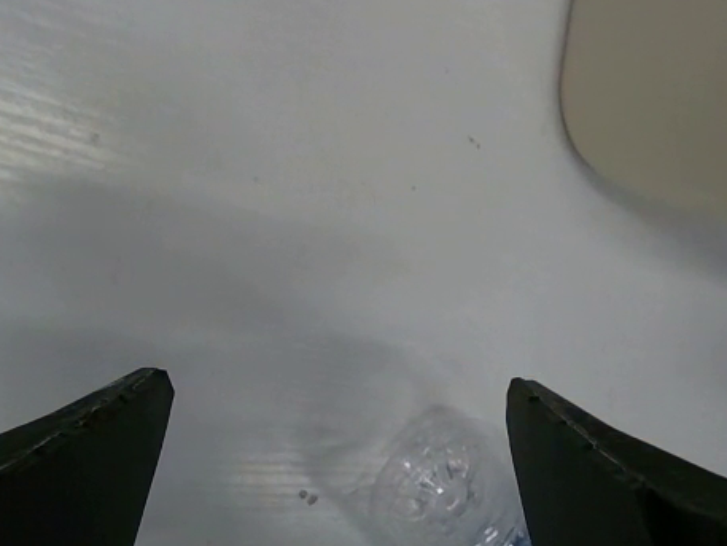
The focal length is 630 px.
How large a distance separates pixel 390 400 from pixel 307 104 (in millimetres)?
121

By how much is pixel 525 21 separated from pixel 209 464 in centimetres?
21.8

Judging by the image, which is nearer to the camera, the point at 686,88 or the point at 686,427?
the point at 686,88

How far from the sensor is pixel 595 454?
0.301 ft

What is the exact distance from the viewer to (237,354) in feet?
0.739

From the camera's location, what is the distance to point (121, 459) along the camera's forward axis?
0.394ft

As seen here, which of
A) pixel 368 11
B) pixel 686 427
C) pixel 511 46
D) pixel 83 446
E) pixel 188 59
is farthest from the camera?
pixel 686 427

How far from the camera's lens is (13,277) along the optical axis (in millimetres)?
191

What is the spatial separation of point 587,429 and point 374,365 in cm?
15.2

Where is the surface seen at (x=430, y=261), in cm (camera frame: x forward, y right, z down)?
(25.9, 2.7, -0.4)

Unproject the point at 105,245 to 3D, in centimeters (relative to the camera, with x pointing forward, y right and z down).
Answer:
(20.2, -8.3, -0.9)

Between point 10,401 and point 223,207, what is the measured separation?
9.3 centimetres

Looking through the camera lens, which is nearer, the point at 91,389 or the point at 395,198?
the point at 91,389

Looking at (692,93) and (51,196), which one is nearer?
(51,196)

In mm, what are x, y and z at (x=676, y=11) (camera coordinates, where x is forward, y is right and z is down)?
(227, 111, -92)

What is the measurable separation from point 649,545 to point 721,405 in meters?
0.339

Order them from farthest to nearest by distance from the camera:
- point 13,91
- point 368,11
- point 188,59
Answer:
point 368,11, point 188,59, point 13,91

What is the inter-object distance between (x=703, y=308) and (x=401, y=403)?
0.635ft

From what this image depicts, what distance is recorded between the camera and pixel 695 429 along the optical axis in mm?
352

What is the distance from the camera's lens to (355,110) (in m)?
0.237

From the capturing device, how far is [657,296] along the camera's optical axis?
1.065 feet

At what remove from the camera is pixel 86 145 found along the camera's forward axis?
7.74 inches

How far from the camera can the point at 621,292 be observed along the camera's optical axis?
311mm
